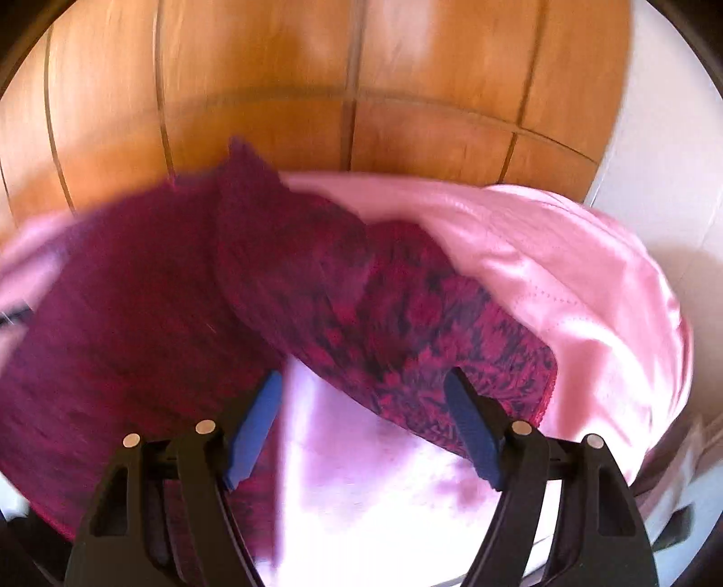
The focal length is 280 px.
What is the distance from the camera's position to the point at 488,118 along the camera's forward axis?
0.437 m

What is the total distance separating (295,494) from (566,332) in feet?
0.817

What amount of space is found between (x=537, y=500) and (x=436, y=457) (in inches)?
3.91

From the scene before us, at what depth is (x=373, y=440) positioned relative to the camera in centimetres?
13.8

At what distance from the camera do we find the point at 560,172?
0.529 m

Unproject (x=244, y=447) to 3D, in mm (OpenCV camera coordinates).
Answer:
(-35, 45, 72)

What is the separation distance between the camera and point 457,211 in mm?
333

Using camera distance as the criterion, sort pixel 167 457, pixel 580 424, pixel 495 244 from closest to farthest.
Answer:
1. pixel 167 457
2. pixel 580 424
3. pixel 495 244

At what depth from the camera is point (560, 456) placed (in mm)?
60

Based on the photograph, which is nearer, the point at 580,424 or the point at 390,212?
the point at 580,424

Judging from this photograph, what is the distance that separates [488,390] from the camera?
15.9 centimetres

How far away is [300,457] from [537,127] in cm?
71.9

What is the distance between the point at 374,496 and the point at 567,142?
30.97 inches

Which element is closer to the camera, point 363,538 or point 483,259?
point 363,538

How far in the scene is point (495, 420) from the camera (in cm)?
7.5

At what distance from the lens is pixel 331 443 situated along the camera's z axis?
0.134 m

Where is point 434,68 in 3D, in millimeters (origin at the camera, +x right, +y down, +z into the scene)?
(139, -425, 360)

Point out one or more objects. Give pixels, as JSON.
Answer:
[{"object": "pink bedsheet", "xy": [565, 271]}]
